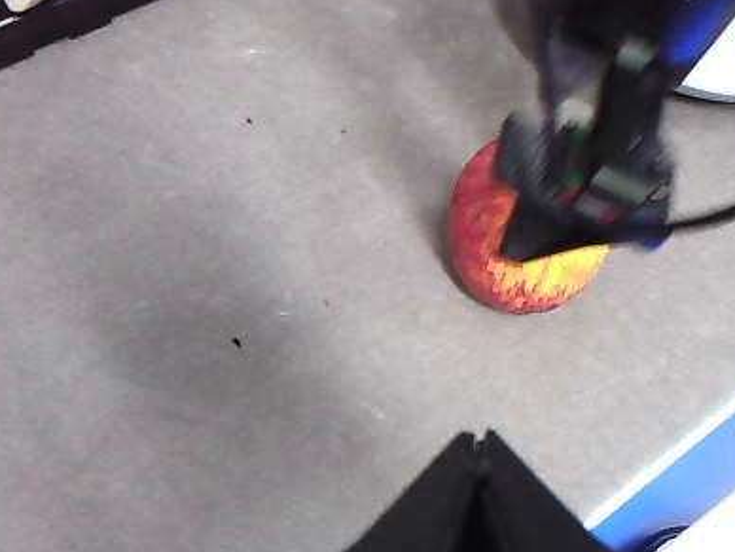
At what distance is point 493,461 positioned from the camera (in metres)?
0.114

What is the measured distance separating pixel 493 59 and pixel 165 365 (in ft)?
0.762

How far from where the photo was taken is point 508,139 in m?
0.336

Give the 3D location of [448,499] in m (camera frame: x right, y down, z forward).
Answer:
(0.010, 0.027, 0.104)

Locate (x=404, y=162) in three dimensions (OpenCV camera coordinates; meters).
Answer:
(0.019, -0.057, 0.435)

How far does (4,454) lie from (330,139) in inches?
7.98

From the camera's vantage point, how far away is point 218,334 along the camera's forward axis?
394 millimetres

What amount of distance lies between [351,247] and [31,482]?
0.166 m

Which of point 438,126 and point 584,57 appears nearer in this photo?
point 584,57

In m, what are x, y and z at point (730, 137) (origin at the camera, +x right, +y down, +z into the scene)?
(0.191, -0.074, 0.437)

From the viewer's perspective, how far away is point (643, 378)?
0.378m

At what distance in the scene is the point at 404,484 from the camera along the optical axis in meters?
0.361

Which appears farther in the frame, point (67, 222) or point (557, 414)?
point (67, 222)

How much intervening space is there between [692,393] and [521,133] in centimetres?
14.5

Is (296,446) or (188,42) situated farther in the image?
(188,42)

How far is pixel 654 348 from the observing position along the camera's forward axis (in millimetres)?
385

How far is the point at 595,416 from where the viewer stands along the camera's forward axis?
0.371m

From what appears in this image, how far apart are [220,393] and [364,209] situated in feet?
0.364

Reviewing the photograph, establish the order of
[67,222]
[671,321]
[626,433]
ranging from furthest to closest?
[67,222] > [671,321] > [626,433]

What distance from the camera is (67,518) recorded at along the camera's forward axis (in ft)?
1.179

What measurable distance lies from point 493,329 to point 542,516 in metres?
0.296

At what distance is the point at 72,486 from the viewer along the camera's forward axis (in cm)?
36.5

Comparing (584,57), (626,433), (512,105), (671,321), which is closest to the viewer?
(584,57)
